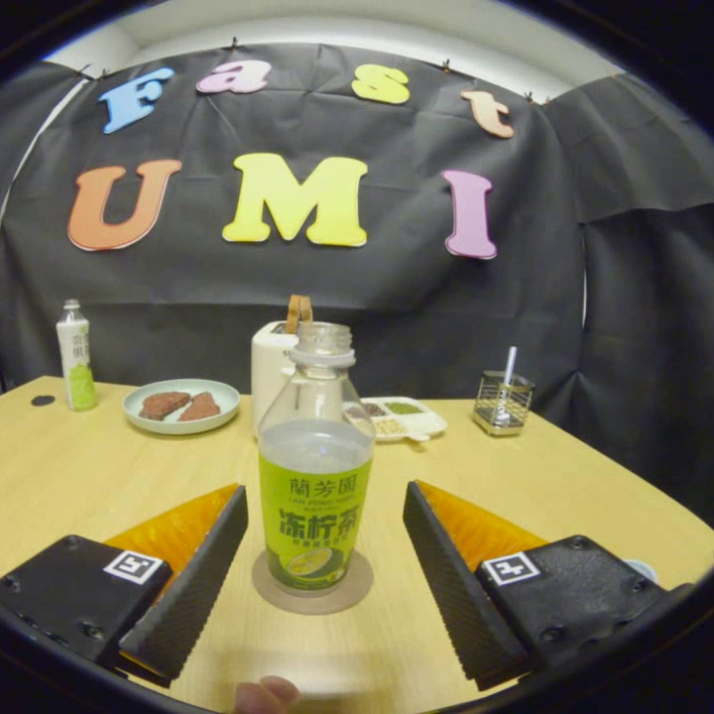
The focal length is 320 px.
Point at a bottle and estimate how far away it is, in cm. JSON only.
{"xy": [316, 434], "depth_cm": 14.5}
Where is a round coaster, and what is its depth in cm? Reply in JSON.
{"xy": [351, 588], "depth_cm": 17.8}
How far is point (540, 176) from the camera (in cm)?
68.5
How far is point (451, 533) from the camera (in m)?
0.10
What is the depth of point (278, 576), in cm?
16.9
